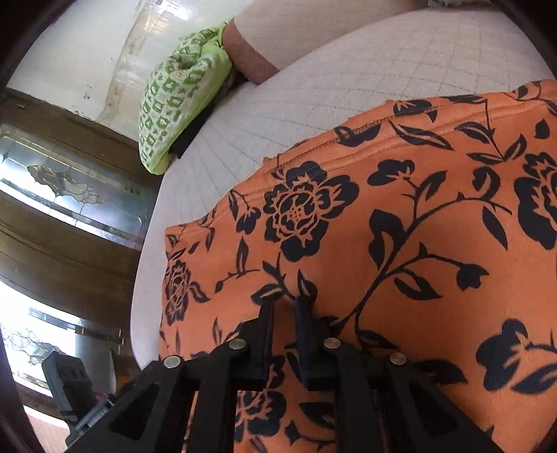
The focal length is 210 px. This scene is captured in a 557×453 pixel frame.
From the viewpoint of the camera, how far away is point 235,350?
7.6cm

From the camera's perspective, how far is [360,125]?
13.0 cm

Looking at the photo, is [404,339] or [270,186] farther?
[270,186]

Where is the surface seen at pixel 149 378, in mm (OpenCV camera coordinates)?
(-48, 48, 55)

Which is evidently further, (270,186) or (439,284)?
(270,186)

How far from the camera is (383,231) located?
10.0 centimetres

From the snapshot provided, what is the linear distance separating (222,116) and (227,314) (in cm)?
50.4

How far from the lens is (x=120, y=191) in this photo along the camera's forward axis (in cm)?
87.0

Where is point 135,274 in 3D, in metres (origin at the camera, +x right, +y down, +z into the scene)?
(-0.754, 0.151, 0.908)

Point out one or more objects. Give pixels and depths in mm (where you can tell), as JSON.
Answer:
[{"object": "glass-panelled wooden door", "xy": [70, 181]}, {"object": "garment", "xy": [400, 244], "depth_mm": 92}]

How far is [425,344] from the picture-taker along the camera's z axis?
0.07 metres

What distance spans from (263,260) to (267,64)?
0.50m

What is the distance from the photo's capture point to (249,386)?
6.7 centimetres

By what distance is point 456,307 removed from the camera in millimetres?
66

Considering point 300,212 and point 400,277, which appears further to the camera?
point 300,212

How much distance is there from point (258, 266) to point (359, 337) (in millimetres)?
85

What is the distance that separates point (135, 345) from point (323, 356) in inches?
26.03

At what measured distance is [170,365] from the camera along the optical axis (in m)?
0.06
